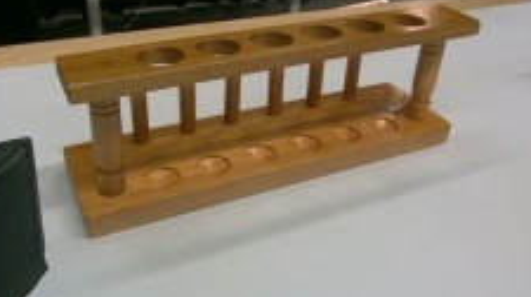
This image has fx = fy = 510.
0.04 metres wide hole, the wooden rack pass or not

no

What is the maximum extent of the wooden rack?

0.231 metres

